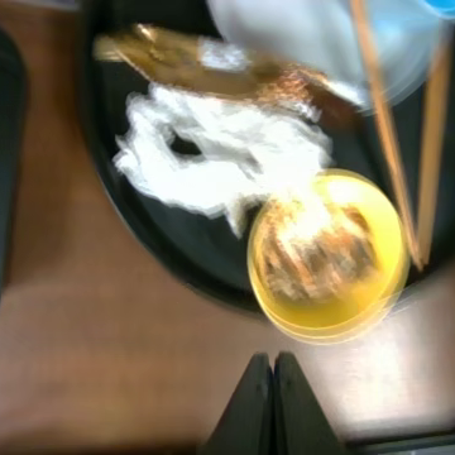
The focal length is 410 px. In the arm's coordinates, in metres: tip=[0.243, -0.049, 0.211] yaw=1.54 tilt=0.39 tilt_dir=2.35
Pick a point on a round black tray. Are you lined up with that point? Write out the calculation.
Round black tray: at (191, 240)
Going straight down, the gripper lands at: (195, 223)
Error right in the picture ~ -0.003 m
Error up in the picture ~ -0.013 m
Picture right, in the arm's axes = (cos(yaw), sin(yaw)) = (cos(1.54), sin(1.54)) = (0.031, 1.000)
Picture up, in the arm's axes = (-sin(yaw), cos(yaw)) = (-1.000, 0.031)
Move = error right * picture right + error up * picture up = -0.003 * (0.031, 1.000) + (-0.013) * (-1.000, 0.031) = (0.013, -0.003) m
Target = tip + move = (0.243, -0.049) + (0.013, -0.003) = (0.256, -0.052) m
Length of the move = sqrt(0.013**2 + (-0.003)**2) = 0.013 m
Lined up (within 0.02 m)? 0.013 < 0.02, so yes
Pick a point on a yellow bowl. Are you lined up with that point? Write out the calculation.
Yellow bowl: at (331, 317)
Going straight down, the gripper lands at: (195, 223)
Error right in the picture ~ 0.102 m
Error up in the picture ~ -0.075 m
Picture right, in the arm's axes = (cos(yaw), sin(yaw)) = (cos(1.54), sin(1.54)) = (0.031, 1.000)
Picture up, in the arm's axes = (-sin(yaw), cos(yaw)) = (-1.000, 0.031)
Move = error right * picture right + error up * picture up = 0.102 * (0.031, 1.000) + (-0.075) * (-1.000, 0.031) = (0.078, 0.100) m
Target = tip + move = (0.243, -0.049) + (0.078, 0.100) = (0.321, 0.051) m
Length of the move = sqrt(0.078**2 + 0.100**2) = 0.127 m
Lined up (within 0.02 m)? 0.127 >= 0.02, so no
